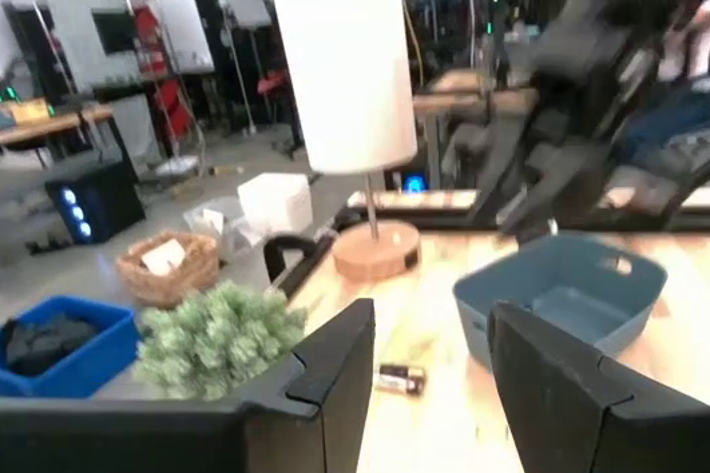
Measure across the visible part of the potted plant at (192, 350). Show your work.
Actual size: about 14.6 cm
Edge pixels: (135, 372), (298, 310)
Size in pixels = sqrt((298 - 135)^2 + (372 - 310)^2) = 174 px
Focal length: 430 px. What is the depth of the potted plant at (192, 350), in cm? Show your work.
Depth = focal length * actual size / size in pixels = 430 * 14.6 / 174 = 36.1 cm
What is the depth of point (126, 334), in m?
1.86
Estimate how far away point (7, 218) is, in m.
3.13
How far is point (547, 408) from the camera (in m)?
0.07
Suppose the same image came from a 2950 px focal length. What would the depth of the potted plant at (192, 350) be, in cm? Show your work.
Depth = focal length * actual size / size in pixels = 2950 * 14.6 / 174 = 247.5 cm
